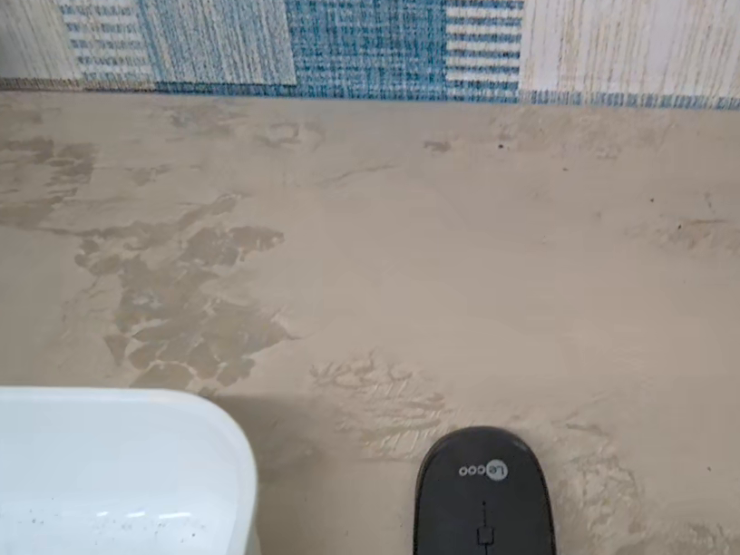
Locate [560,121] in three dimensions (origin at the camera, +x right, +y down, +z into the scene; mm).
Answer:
(170, -128, 523)

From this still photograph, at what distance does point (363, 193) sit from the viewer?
472 millimetres

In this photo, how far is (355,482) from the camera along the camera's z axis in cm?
29.7

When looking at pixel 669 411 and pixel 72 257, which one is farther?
pixel 72 257

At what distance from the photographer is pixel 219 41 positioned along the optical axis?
2.008 ft

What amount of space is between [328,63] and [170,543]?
0.439 m

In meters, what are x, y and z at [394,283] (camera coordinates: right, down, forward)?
(0.019, 0.004, 0.398)

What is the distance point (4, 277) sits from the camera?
439 millimetres

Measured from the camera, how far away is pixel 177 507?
11.57 inches

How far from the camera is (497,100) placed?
0.599 metres

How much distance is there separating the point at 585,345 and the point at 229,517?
20.5 centimetres

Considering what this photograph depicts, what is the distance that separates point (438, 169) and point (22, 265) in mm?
288

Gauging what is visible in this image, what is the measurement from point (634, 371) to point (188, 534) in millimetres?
237

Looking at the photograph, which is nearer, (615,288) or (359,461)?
(359,461)

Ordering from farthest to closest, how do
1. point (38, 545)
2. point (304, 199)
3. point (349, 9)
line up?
1. point (349, 9)
2. point (304, 199)
3. point (38, 545)

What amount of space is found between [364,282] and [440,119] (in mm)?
201

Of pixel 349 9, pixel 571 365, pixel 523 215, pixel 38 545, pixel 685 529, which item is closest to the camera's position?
pixel 685 529

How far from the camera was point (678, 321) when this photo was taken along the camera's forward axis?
0.347 metres

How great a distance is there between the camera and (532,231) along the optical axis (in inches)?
16.62

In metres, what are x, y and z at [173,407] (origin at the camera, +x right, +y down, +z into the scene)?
(-0.075, 0.049, 0.261)

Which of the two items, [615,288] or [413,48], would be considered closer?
[615,288]

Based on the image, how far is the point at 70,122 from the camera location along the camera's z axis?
58.1 centimetres

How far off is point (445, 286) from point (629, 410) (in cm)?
13.8
